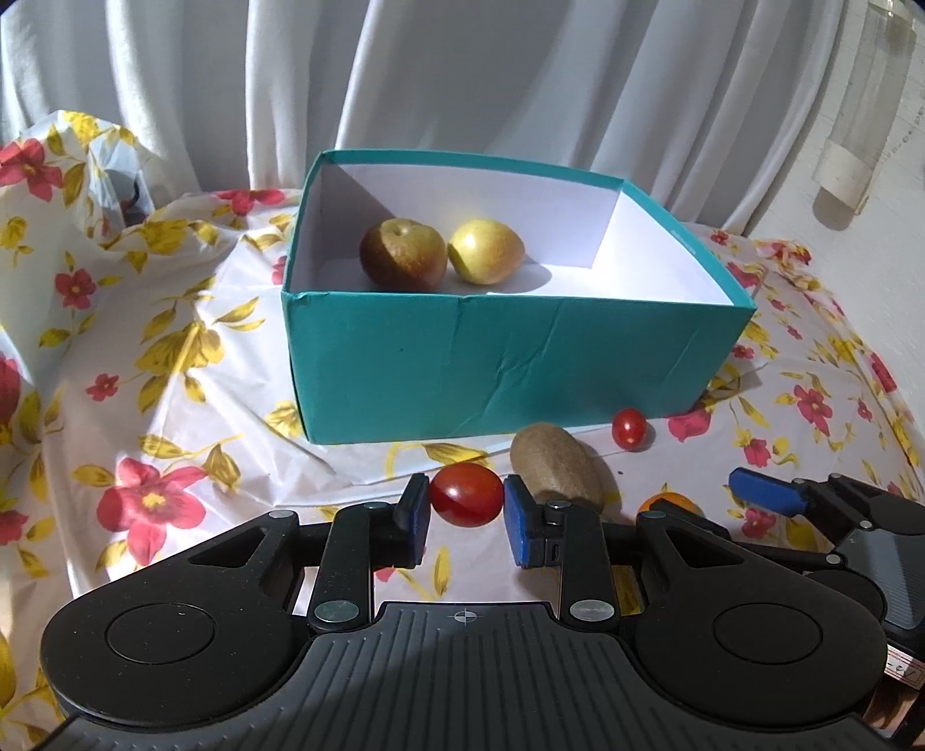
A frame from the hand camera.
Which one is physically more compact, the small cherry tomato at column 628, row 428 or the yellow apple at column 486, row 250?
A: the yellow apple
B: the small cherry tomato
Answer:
B
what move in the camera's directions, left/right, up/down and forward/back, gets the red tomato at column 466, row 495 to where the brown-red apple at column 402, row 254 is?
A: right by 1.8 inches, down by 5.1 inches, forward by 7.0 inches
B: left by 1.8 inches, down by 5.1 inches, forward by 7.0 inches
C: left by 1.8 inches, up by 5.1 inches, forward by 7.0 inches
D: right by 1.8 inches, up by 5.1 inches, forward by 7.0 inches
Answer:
C
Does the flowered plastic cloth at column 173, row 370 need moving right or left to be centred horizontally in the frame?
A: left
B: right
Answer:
B
